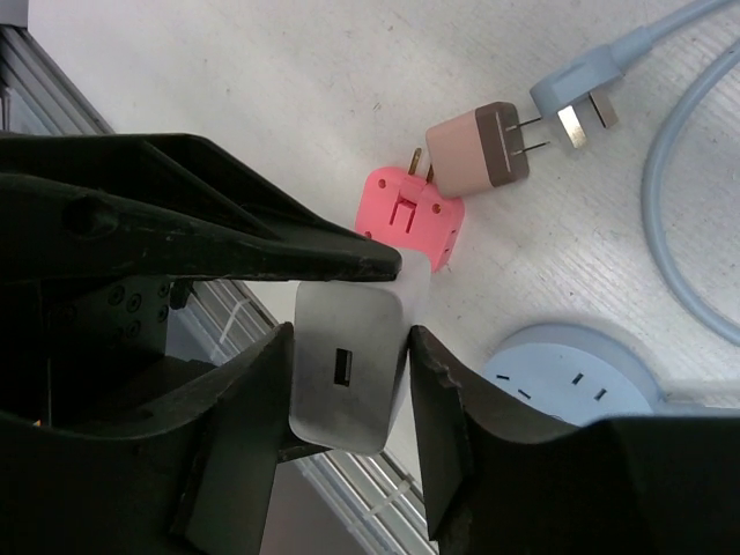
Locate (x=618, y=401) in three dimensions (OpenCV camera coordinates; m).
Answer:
(0.123, 0.059, 0.224)

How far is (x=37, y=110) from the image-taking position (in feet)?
1.815

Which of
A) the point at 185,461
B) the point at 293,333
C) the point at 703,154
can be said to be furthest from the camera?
the point at 703,154

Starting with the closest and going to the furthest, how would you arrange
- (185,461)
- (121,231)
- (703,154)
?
(185,461) → (121,231) → (703,154)

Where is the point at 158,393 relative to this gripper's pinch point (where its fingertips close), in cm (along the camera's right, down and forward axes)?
(-6.5, 2.0, 0.3)

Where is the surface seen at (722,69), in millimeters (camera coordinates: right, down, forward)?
(148, -90, 188)

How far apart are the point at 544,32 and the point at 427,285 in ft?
0.514

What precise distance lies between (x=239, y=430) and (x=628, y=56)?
215 mm

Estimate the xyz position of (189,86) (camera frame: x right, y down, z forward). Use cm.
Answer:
(-15.6, -17.0, 38.5)

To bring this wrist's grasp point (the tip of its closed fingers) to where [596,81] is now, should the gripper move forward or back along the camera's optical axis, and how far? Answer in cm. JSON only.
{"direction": "forward", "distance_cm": 4.1}

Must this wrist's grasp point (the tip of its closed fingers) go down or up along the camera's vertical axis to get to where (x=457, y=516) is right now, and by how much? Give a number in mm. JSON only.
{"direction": "down", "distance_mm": 19}

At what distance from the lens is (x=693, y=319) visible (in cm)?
22.1

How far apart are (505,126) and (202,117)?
274mm

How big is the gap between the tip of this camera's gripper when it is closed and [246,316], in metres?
0.303

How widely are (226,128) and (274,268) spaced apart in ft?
0.998

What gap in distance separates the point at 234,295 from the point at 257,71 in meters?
0.201

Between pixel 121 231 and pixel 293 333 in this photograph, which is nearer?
pixel 121 231

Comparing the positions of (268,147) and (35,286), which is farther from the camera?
(268,147)

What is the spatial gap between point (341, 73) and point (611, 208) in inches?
7.32

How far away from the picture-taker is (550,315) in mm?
261

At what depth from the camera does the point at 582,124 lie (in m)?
0.226

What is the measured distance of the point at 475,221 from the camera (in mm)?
272

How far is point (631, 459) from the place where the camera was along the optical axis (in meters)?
0.032

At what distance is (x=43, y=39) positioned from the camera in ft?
1.661

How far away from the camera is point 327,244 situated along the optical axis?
0.126 m

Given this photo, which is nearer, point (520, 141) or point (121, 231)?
point (121, 231)

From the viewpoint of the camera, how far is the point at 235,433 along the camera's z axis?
0.083 meters
